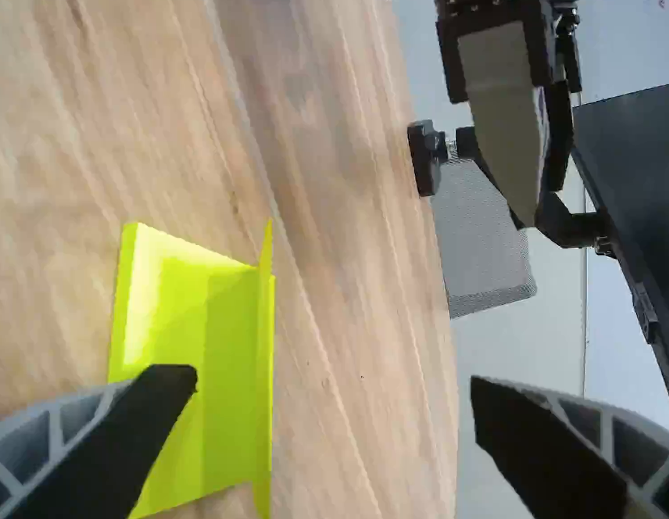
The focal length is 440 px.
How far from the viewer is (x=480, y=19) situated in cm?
15.2

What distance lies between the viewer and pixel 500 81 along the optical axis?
158 mm

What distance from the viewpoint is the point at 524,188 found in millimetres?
178

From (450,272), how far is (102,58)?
1165 millimetres

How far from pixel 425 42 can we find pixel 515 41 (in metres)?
1.845

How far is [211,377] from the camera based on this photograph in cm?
13.6

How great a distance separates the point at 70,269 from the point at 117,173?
31 mm

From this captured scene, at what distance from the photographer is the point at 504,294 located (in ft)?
3.947

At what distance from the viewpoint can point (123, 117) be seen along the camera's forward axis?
0.392 feet

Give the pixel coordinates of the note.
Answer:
(265, 371)

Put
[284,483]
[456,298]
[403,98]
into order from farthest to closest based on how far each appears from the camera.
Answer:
[456,298] → [403,98] → [284,483]

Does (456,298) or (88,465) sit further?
(456,298)

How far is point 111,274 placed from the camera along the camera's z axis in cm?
11.1

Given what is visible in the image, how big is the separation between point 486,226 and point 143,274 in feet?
3.807

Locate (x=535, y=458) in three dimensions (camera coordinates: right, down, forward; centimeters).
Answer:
(4.0, 4.0, 8.3)

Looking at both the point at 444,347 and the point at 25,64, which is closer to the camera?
the point at 25,64

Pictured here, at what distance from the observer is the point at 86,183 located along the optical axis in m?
0.106

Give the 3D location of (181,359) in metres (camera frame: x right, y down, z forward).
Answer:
(-0.045, 0.029, 0.126)
